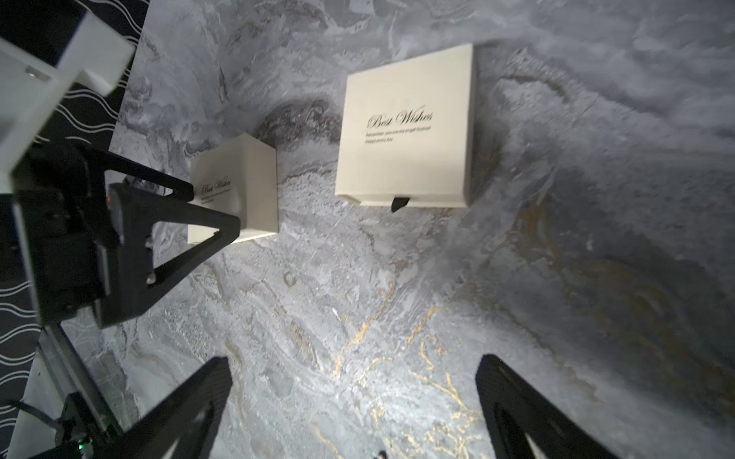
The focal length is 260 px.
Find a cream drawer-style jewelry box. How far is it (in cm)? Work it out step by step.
Location: (409, 101)
Edge pixels: (402, 199), (408, 60)
Size in the image = √((408 - 402)² + (199 - 60)²) = 139 px
Real size ≈ 8.1 cm
Depth = focal length · real size / size in the image = 260 · 8.1 / 139 = 15.2 cm
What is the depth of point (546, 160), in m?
0.147
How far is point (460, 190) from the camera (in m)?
0.132
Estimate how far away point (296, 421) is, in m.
0.199
